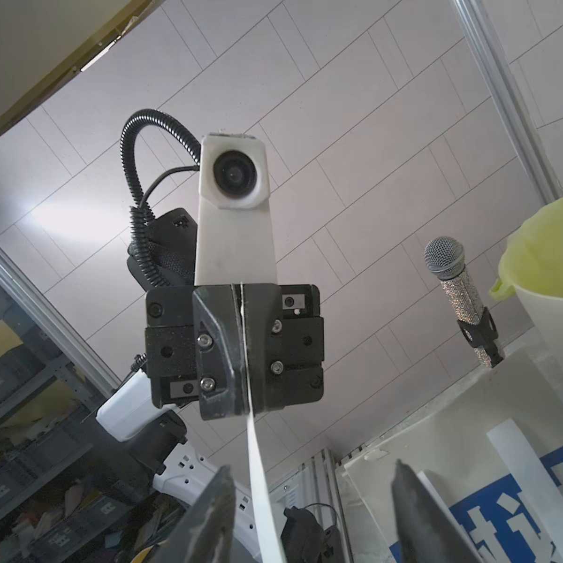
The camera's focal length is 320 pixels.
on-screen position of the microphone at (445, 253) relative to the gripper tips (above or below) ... Above
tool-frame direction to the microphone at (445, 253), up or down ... Down
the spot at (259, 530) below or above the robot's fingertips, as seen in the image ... Below
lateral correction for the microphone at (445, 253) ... Right
